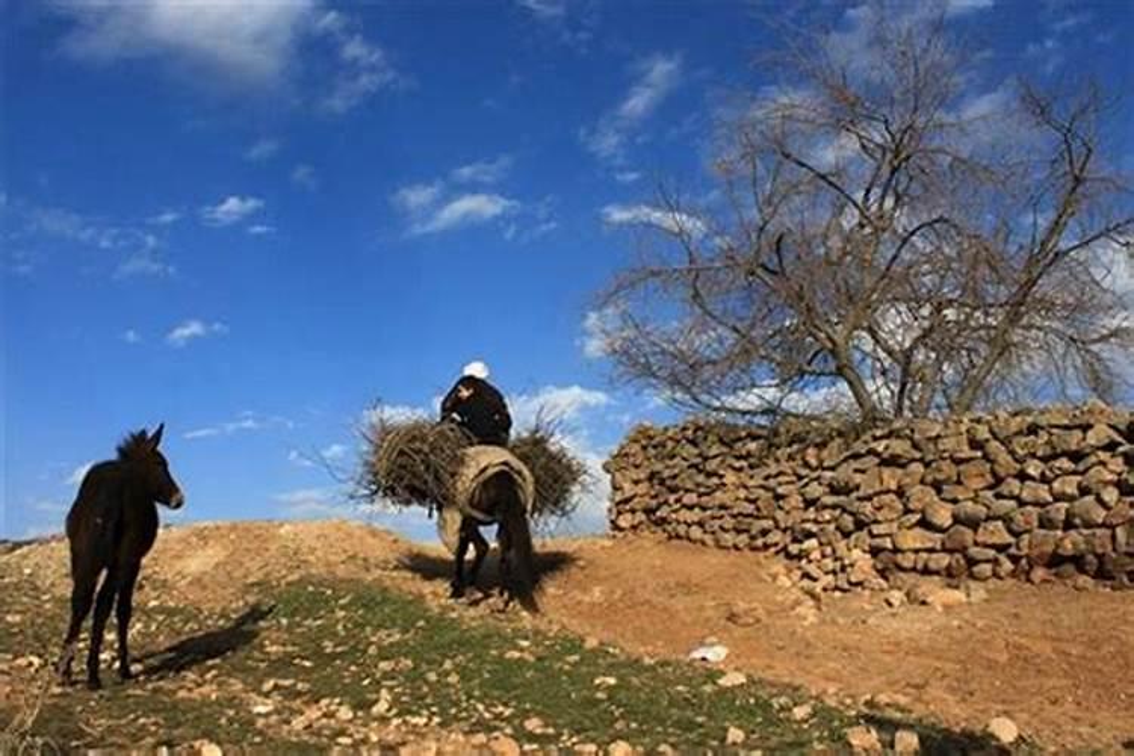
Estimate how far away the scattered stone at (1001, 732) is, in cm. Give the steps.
Edges: (990, 718), (1017, 740)
Physical size ≈ 24.5 cm
Size in the image = √((1017 − 990)² + (740 − 718)²) = 35 px
Focal length ≈ 1230 px
Distance from the camera = focal length × physical size ÷ size in the image = 1230 × 24.5 ÷ 35 = 861.0 cm
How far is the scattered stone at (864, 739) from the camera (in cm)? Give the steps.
Edges: (845, 739), (880, 739)
Physical size ≈ 23.9 cm
Size in the image = 880 − 845 = 35 px
Distance from the camera = focal length × physical size ÷ size in the image = 1230 × 23.9 ÷ 35 = 839.9 cm
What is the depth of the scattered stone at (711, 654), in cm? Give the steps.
Edges: (690, 652), (728, 654)
Physical size ≈ 36.8 cm
Size in the image = √((728 − 690)² + (654 − 652)²) = 38 px
Distance from the camera = focal length × physical size ÷ size in the image = 1230 × 36.8 ÷ 38 = 1191.2 cm
